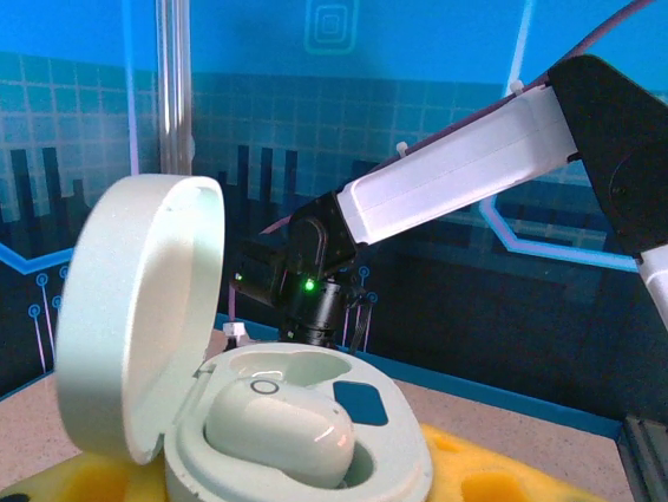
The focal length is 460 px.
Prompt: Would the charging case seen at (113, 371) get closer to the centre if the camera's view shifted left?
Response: yes

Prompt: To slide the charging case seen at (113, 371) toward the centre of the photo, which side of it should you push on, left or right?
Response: left

